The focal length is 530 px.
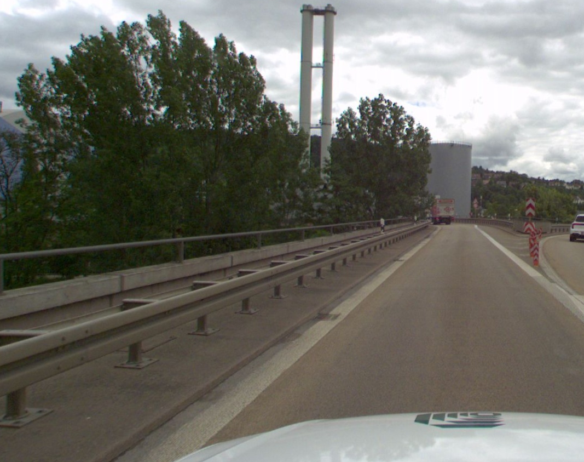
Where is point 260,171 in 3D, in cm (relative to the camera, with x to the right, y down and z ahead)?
(-205, -469, 4523)

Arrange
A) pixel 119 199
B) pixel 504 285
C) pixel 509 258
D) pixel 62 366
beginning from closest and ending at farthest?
pixel 62 366
pixel 504 285
pixel 509 258
pixel 119 199

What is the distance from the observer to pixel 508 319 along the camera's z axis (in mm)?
7042

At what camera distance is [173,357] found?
230 inches

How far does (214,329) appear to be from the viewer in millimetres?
6945

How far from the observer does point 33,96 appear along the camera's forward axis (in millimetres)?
48418

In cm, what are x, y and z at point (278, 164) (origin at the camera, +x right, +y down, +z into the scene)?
(-61, -516, 4392)

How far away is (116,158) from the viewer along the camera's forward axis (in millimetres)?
45327

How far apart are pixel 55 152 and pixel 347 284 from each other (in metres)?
44.8

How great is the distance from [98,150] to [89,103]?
3.64m

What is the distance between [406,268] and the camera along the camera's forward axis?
14308 millimetres

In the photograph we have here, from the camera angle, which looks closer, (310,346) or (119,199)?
(310,346)

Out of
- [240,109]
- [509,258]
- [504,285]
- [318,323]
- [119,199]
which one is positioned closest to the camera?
[318,323]

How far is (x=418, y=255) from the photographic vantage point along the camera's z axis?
18409 mm

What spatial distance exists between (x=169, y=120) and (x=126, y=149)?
414 centimetres

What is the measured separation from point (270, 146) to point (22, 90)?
64.5 feet

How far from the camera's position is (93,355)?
4.53m

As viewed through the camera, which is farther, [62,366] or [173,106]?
[173,106]

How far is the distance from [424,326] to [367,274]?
18.9ft

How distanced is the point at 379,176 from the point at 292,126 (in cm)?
794

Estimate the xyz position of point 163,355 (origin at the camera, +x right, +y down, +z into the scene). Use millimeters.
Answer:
(-1156, 1204, 5902)

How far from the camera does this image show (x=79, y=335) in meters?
4.34
